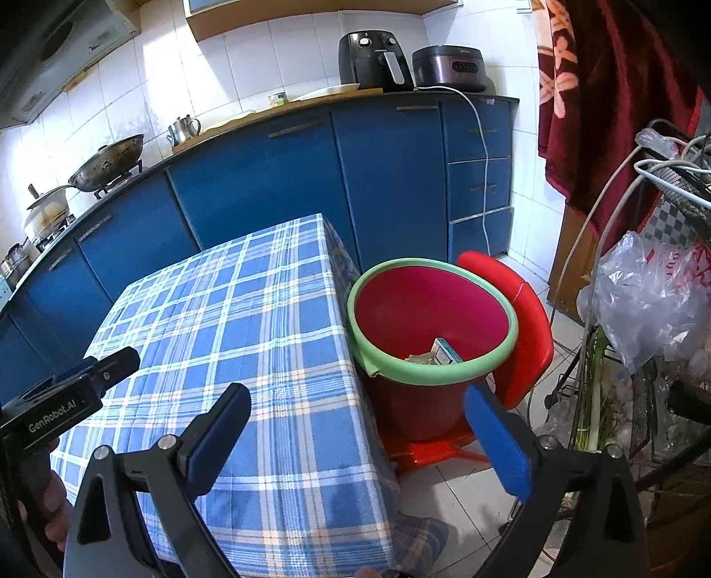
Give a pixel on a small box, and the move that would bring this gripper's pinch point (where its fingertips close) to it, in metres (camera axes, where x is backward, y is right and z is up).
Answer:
(445,351), offset (-0.370, 0.169, -0.047)

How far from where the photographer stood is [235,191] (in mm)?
641

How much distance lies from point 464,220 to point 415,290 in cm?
69.2

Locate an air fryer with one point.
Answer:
(373, 58)

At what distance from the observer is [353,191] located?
0.78 metres

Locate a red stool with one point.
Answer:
[531,320]

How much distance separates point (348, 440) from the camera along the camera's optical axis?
199 mm

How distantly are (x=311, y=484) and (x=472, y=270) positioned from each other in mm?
439

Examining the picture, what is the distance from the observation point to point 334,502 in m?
0.16

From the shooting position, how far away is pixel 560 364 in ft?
2.42

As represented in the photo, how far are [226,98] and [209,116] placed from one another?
4.34 inches

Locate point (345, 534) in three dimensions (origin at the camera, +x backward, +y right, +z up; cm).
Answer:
(-14.3, -0.7, -16.0)

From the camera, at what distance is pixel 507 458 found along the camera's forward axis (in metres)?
0.07

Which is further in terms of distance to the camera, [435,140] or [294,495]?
[435,140]

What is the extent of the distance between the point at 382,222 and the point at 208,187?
0.56 metres

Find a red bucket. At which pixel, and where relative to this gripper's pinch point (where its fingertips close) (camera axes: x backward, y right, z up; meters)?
(427, 307), offset (-0.374, 0.133, 0.038)

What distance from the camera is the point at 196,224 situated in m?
0.65

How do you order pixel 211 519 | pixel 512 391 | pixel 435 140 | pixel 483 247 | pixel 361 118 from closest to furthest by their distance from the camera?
1. pixel 211 519
2. pixel 512 391
3. pixel 361 118
4. pixel 435 140
5. pixel 483 247

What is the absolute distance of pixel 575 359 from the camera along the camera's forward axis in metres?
0.52

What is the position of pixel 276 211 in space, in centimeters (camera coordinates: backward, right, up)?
(-72.3, -22.8, 27.7)

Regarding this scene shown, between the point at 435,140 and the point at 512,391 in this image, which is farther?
the point at 435,140
